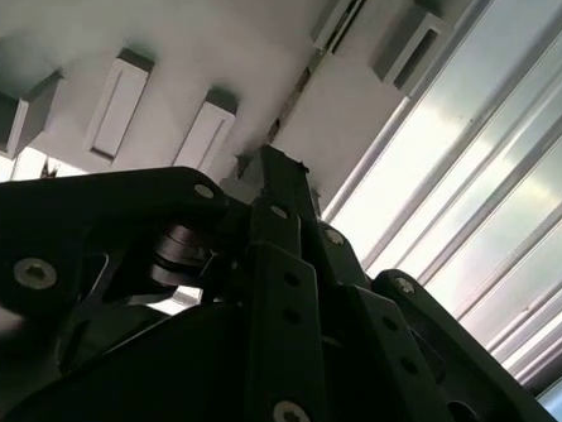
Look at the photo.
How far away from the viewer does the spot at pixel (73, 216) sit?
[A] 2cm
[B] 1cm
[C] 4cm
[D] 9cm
D
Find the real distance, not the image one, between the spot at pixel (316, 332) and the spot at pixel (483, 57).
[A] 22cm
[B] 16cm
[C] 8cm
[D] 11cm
A
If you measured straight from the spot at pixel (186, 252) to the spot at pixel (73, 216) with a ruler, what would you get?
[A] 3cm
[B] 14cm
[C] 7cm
A
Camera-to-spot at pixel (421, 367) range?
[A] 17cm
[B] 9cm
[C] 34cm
B
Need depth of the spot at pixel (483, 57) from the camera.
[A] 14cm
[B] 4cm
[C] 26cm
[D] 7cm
C
